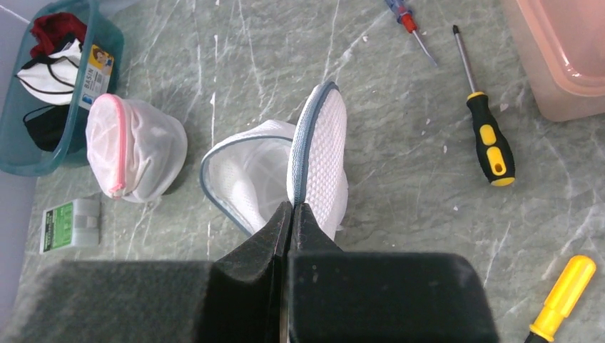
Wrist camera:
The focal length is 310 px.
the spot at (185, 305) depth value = 3.0 cm
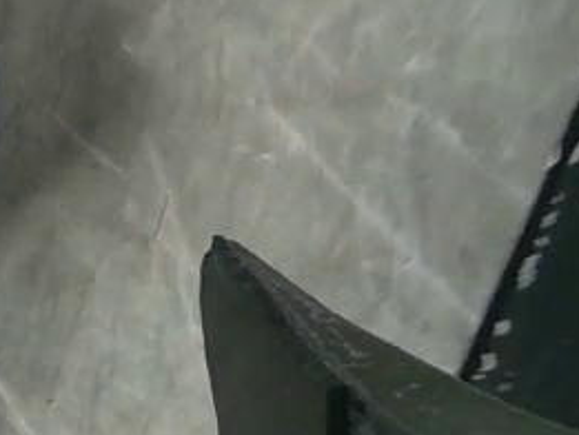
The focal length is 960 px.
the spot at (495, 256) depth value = 32.3 cm
